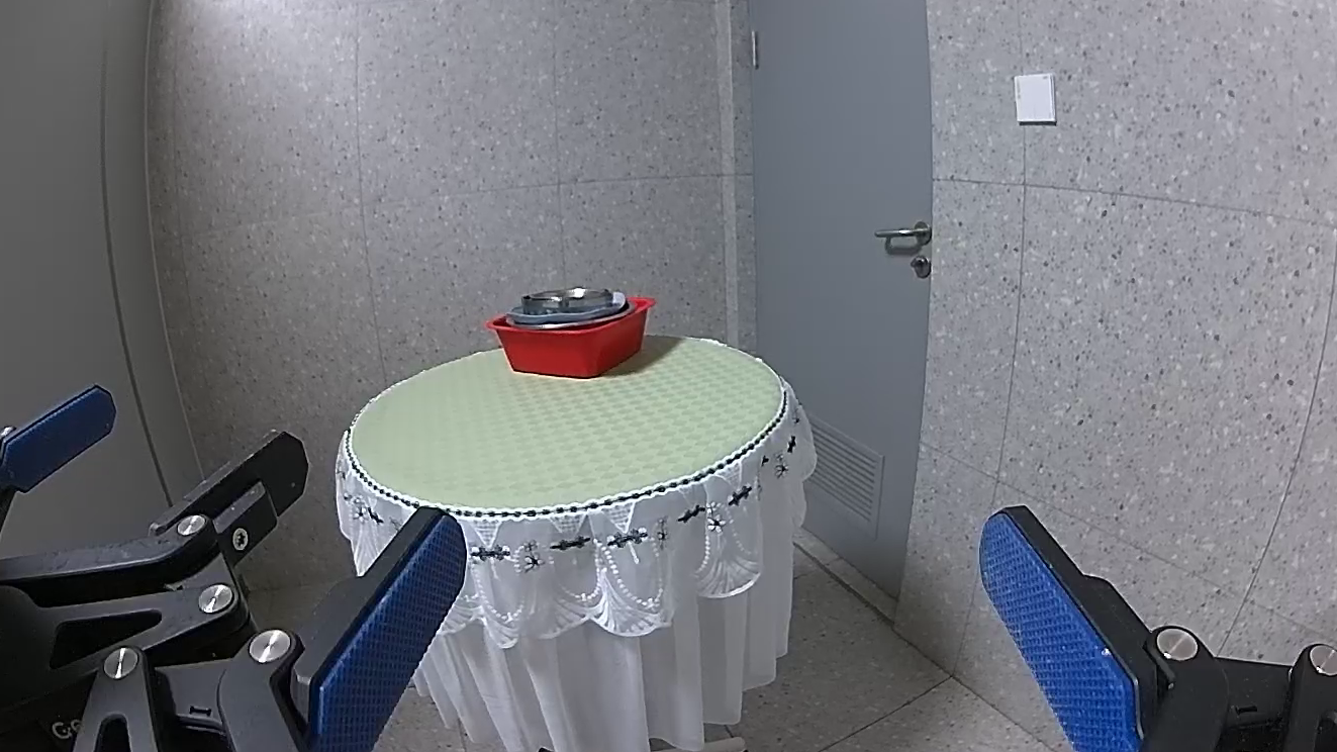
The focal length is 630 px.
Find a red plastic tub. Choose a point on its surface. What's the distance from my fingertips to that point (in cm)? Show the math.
Where the fingertips would meet: pixel (730, 501), depth: about 12.9 cm
Red plastic tub: pixel (566, 353), depth: about 87.5 cm
Forward = object depth - fingertip depth = 87.5 - 12.9 = 74.6 cm
Right of the fingertips: about -22.9 cm
Down from the fingertips: about -0.2 cm
Total distance = sqrt(forward^2 + right^2 + down^2) = sqrt(74.6^2 + (-22.9)^2 + (-0.2)^2) = 78.0 cm
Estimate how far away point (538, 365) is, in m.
0.897
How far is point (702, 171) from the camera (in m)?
2.006
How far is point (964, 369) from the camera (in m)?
1.242
